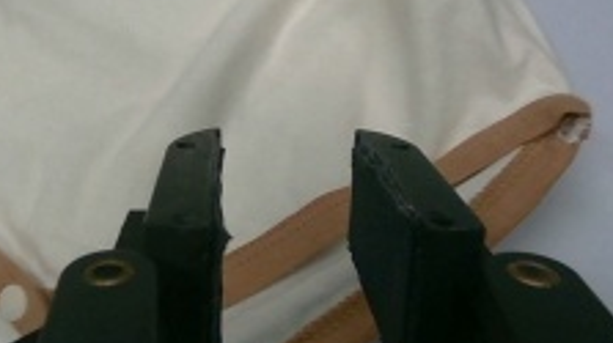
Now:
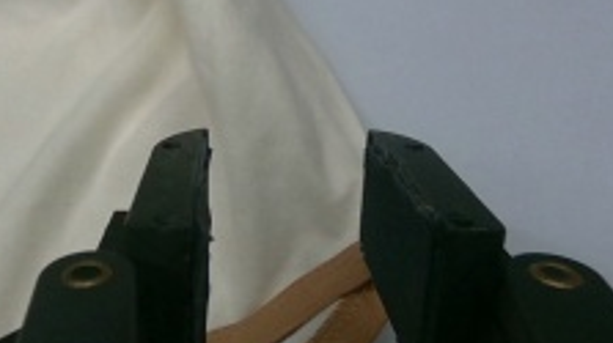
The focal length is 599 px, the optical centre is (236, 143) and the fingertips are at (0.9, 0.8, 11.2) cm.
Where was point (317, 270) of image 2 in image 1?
[492, 127]
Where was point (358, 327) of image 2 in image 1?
[540, 169]
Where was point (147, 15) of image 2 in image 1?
out of view
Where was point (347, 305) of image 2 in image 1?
[528, 151]
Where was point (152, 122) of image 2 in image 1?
[324, 3]
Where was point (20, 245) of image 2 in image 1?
[207, 102]
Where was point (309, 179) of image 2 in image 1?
[488, 45]
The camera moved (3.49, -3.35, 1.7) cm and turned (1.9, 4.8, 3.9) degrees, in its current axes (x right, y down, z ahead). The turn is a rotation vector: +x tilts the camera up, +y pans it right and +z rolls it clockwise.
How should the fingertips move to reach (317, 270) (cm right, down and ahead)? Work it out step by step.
Same point in image 1: (492, 127)
Lens distortion: small
Without the rotation = (492, 127) rotated by (-1.9, -4.8, -3.9) degrees = (433, 132)
Disparity in y = 132 − 270 = -138 px
Pixels from centre = 132 − 143 = -11 px
Depth = (focal length × move down − pixels from centre × move ahead) / disparity = (599 × (-3.35) − (-11) × 1.7) / (-138) = (-2006.65 − (-18.7)) / (-138) = -1987.95 / (-138) = 14.4 cm
Right of the camera = (x − centre x) × depth / focal length = (317 − 236) × 14.4 / 599 = 1.9 cm
Down from the camera = (y − centre y) × depth / focal length = (270 − 143) × 14.4 / 599 = 3.1 cm
From the fingertips = (right, down, depth) − fingertips = (1.9, 3.1, 14.4) − (0.9, 0.8, 11.2) = (1.0, 2.3, 3.2) cm
Between the fingers? no
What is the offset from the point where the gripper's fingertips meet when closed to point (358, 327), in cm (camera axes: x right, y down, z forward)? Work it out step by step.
Same point in image 1: (540, 169)
Lens distortion: small
Without the rotation = (540, 169) rotated by (-1.9, -4.8, -3.9) degrees = (481, 169)
Disparity in y = 169 − 327 = -158 px
Pixels from centre = 169 − 143 = 26 px
Depth = (focal length × move down − pixels from centre × move ahead) / disparity = (599 × (-3.35) − 26 × 1.7) / (-158) = (-2006.65 − 44.2) / (-158) = -2050.85 / (-158) = 13.0 cm
Right of the camera = (x − centre x) × depth / focal length = (358 − 236) × 13.0 / 599 = 2.6 cm
Down from the camera = (y − centre y) × depth / focal length = (327 − 143) × 13.0 / 599 = 4.0 cm
From the fingertips = (right, down, depth) − fingertips = (2.6, 4.0, 13.0) − (0.9, 0.8, 11.2) = (1.7, 3.2, 1.8) cm
Between the fingers? no
